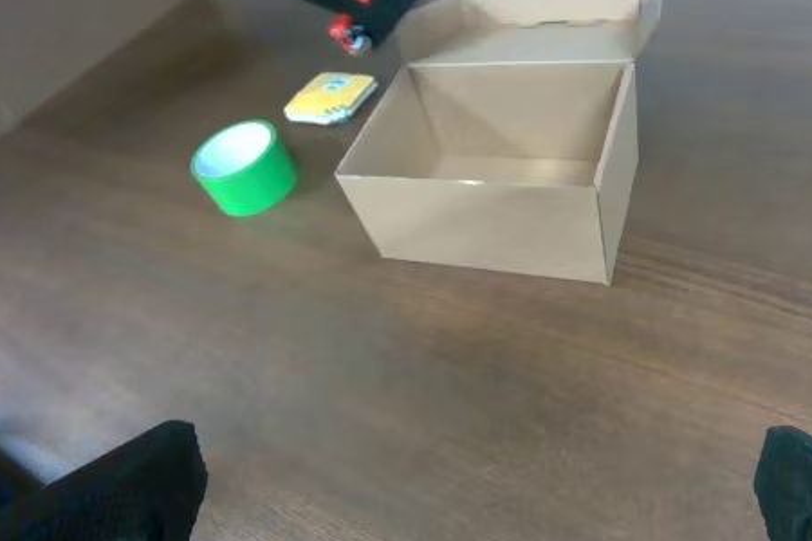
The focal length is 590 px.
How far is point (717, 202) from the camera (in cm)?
45.5
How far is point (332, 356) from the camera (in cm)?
44.5
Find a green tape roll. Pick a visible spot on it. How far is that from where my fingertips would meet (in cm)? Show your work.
Where the fingertips would meet: at (480, 450), depth ≈ 9.5 cm
Green tape roll: at (244, 172), depth ≈ 54.9 cm
Forward = object depth − fingertip depth = 54.9 − 9.5 = 45.4 cm
Right of the fingertips ≈ -22.3 cm
Down from the fingertips ≈ -9.5 cm
Total distance = √(forward² + right² + down²) = √(45.4² + (-22.3)² + (-9.5)²) = 51.5 cm
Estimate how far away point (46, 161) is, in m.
0.759
